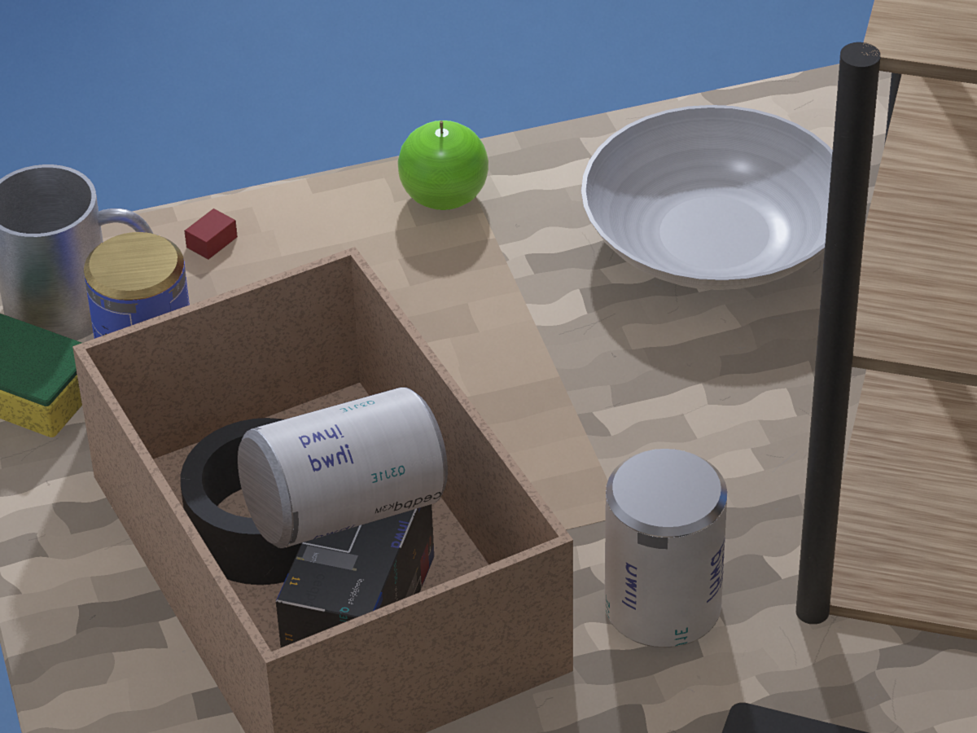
The z-distance from the camera to the bowl @ <711, 195> is 2.12 m.
Relative to the camera, the can @ <342, 467> sits at a depth of 1.72 m.
The nearer to the camera, of the block @ <211, 234> and the point at <431, 626>, is the point at <431, 626>.
The camera is separated from the point at <497, 619> by 1.73 m.
The camera is separated from the point at <878, 140> by 2.17 m.
